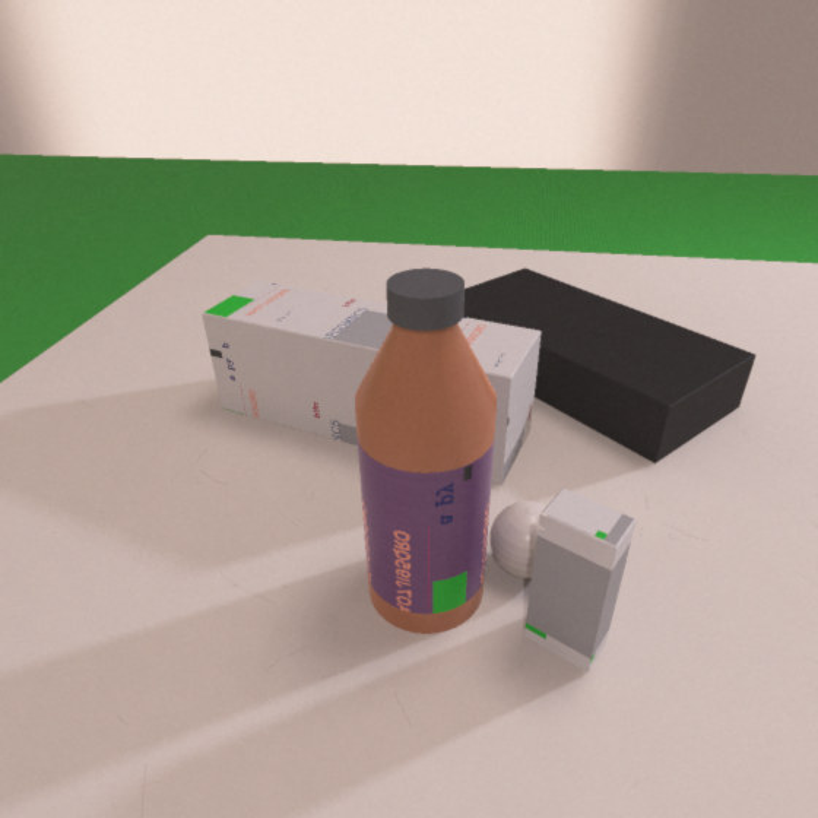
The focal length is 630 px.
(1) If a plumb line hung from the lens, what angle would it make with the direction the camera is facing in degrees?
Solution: 57
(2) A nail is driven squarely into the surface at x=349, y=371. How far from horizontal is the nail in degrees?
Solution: 0
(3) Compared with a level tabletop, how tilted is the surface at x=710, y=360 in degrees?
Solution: 0
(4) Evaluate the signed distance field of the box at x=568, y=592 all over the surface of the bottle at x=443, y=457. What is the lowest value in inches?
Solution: 1
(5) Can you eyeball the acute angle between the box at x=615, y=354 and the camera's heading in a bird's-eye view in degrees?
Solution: 37
